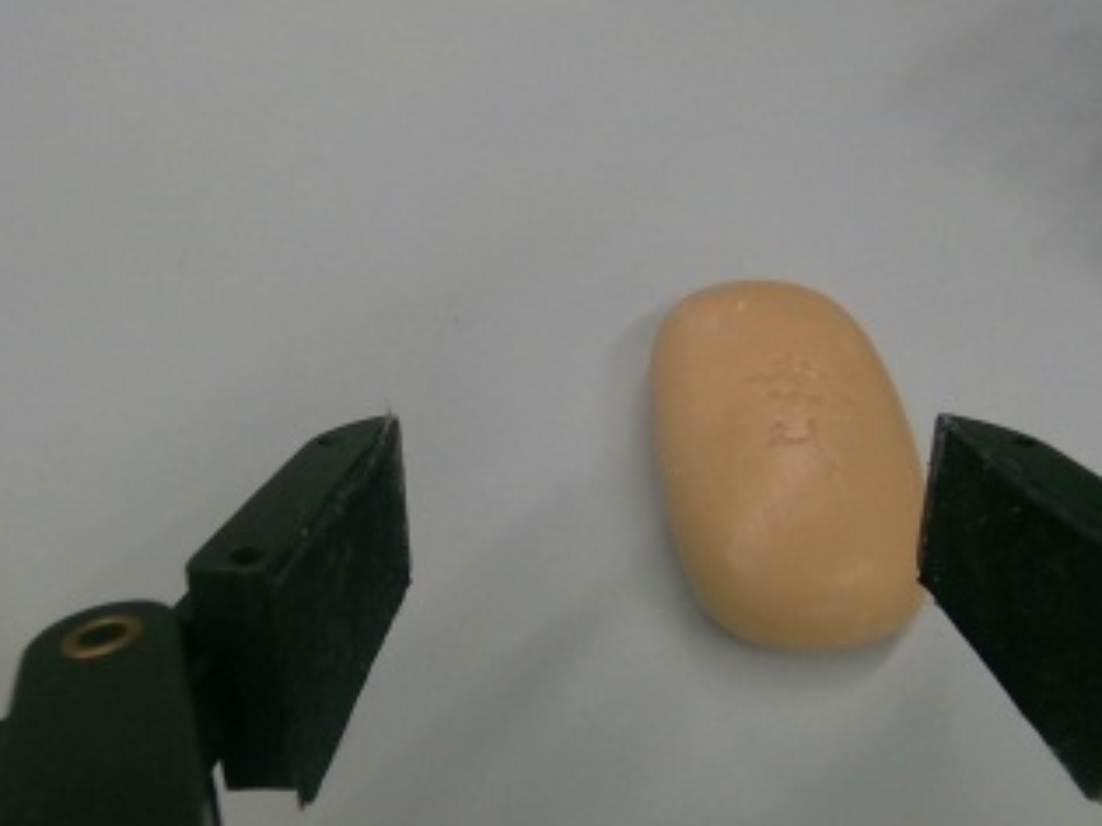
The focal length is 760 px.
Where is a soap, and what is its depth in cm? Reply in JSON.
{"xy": [788, 463], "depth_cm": 15.8}
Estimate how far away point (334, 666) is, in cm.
7.6
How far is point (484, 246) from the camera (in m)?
0.220
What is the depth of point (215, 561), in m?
0.066
